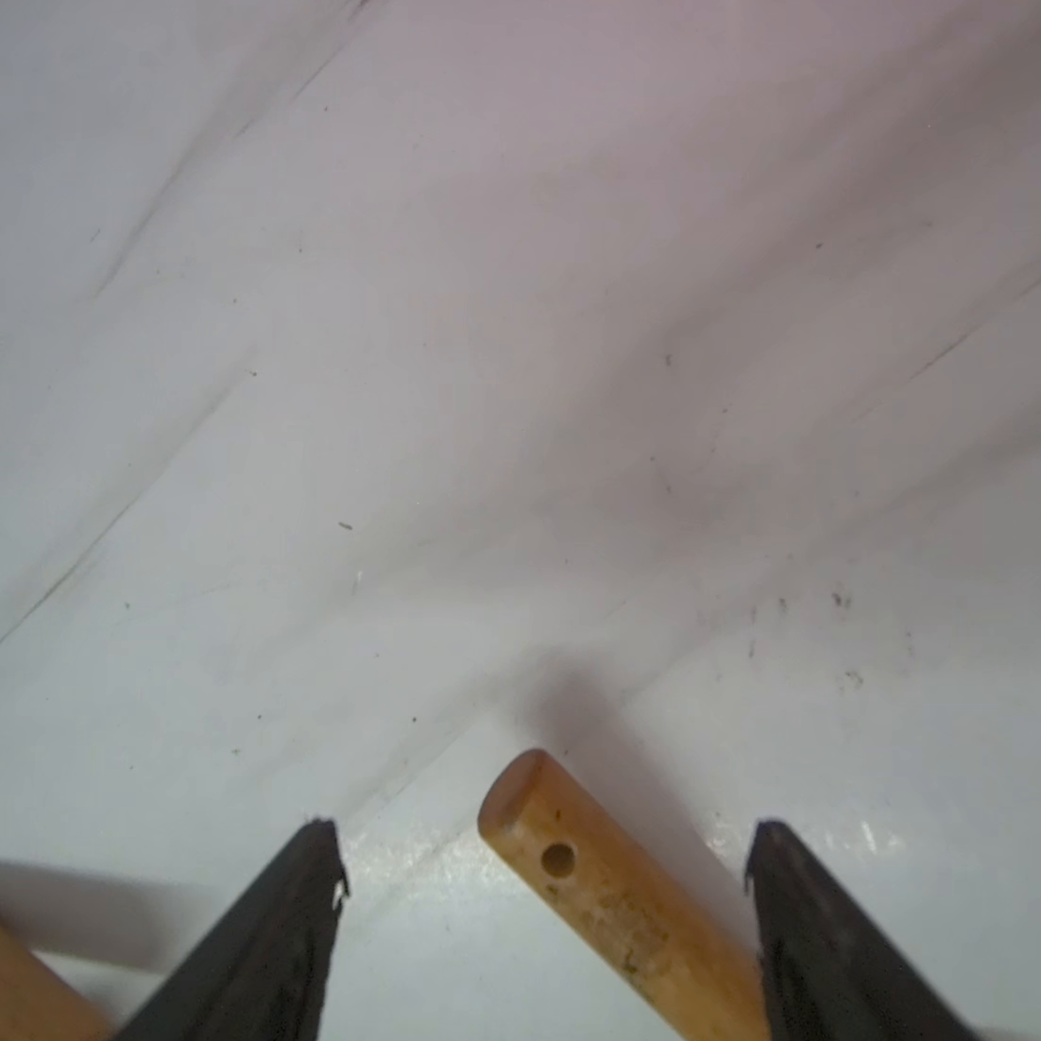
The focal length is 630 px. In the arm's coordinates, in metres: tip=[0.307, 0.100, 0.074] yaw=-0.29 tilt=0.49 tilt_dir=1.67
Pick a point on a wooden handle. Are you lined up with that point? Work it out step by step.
Wooden handle: at (550, 827)
Spot straight below the gripper: (594, 716)
Error right in the picture ≈ -0.006 m
Error up in the picture ≈ -0.013 m
Picture right, in the arm's axes = (cos(yaw), sin(yaw)) = (cos(-0.29), sin(-0.29)) = (0.958, -0.286)
Picture up, in the arm's axes = (-sin(yaw), cos(yaw)) = (0.286, 0.958)
Move = error right × picture right + error up × picture up = -0.006 × (0.958, -0.286) + (-0.013) × (0.286, 0.958) = (-0.009, -0.011) m
New position = tip + move = (0.307, 0.100) + (-0.009, -0.011) = (0.298, 0.089) m
Distance to move = √((-0.009)² + (-0.011)²) = 0.014 m
Lined up (within 0.02 m)? 0.014 < 0.02, so yes
